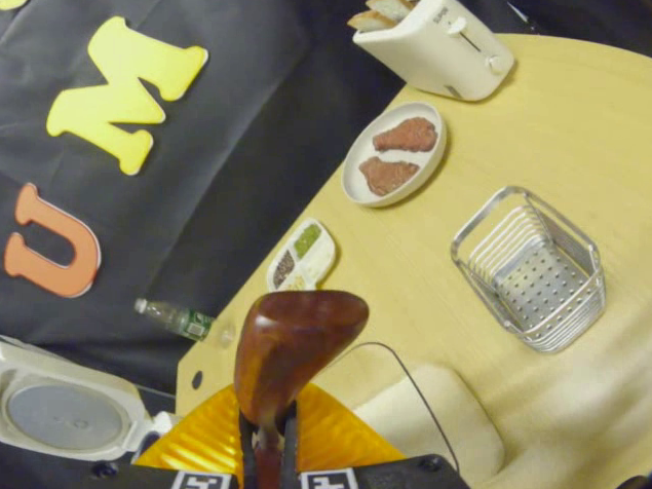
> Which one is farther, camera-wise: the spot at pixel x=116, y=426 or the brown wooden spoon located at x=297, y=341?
It would be the spot at pixel x=116, y=426.
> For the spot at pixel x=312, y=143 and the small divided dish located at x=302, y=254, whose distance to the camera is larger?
Probably the spot at pixel x=312, y=143.
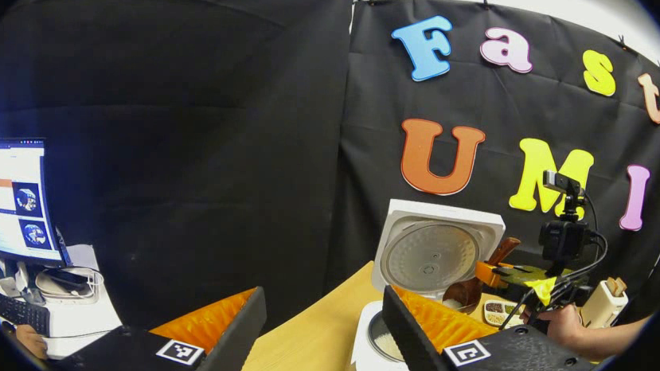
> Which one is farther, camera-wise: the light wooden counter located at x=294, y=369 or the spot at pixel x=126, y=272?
It would be the spot at pixel x=126, y=272.
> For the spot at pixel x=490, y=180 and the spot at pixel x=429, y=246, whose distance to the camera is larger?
Probably the spot at pixel x=490, y=180.
